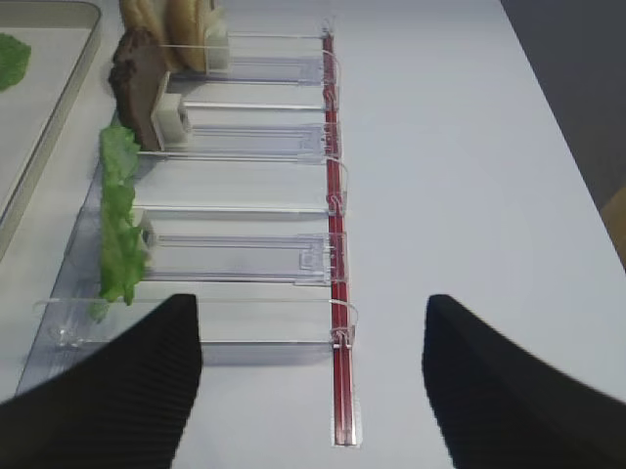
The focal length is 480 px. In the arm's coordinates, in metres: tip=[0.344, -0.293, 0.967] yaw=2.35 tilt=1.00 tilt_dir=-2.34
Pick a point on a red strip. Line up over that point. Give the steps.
Red strip: at (342, 361)
Spot straight below the gripper: (322, 449)
Error right in the picture ~ 0.012 m
Error up in the picture ~ 0.050 m
Picture right, in the arm's axes = (cos(yaw), sin(yaw)) = (cos(2.35), sin(2.35)) = (-0.703, 0.711)
Picture up, in the arm's axes = (-sin(yaw), cos(yaw)) = (-0.711, -0.703)
Move = error right * picture right + error up * picture up = 0.012 * (-0.703, 0.711) + 0.050 * (-0.711, -0.703) = (-0.044, -0.027) m
Target = tip + move = (0.344, -0.293) + (-0.044, -0.027) = (0.300, -0.320) m
Length of the move = sqrt((-0.044)**2 + (-0.027)**2) = 0.052 m
Lined up already (within 0.02 m)? 0.052 >= 0.02, so no
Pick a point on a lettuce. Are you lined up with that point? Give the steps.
Lettuce: at (122, 256)
Spot straight below the gripper: (322, 449)
Error right in the picture ~ -0.102 m
Error up in the picture ~ 0.079 m
Picture right, in the arm's axes = (cos(yaw), sin(yaw)) = (cos(2.35), sin(2.35)) = (-0.703, 0.711)
Picture up, in the arm's axes = (-sin(yaw), cos(yaw)) = (-0.711, -0.703)
Move = error right * picture right + error up * picture up = -0.102 * (-0.703, 0.711) + 0.079 * (-0.711, -0.703) = (0.016, -0.128) m
Target = tip + move = (0.344, -0.293) + (0.016, -0.128) = (0.360, -0.421) m
Length of the move = sqrt(0.016**2 + (-0.128)**2) = 0.129 m
Lined up (within 0.02 m)? 0.129 >= 0.02, so no
